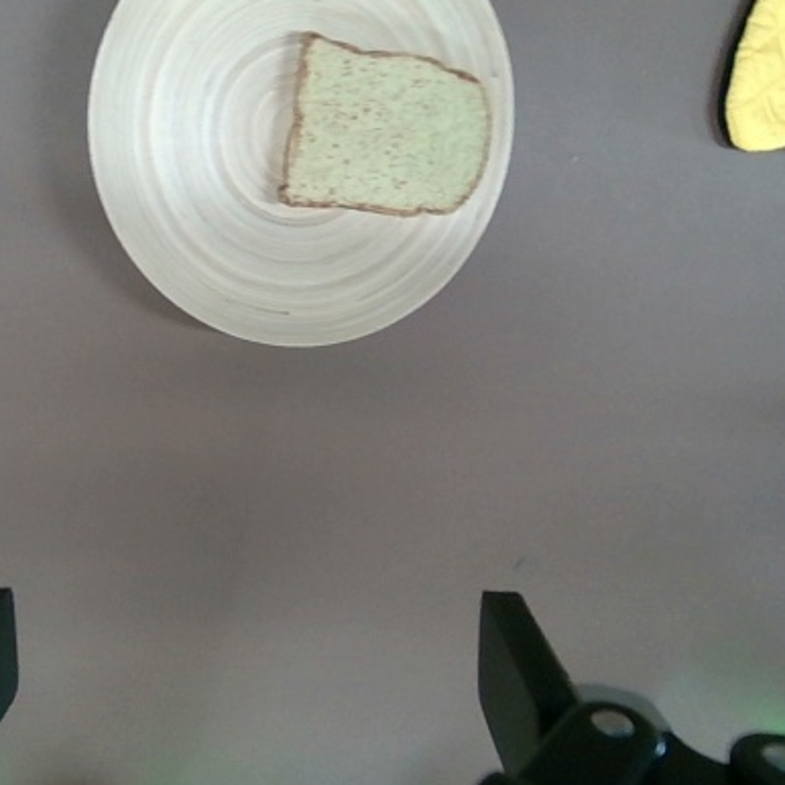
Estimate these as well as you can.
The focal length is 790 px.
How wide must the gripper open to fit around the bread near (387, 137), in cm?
~14.1 cm
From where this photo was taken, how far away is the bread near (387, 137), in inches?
~22.0 in
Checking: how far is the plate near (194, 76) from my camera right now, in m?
~0.528 m
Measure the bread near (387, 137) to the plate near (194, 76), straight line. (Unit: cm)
~14.1 cm
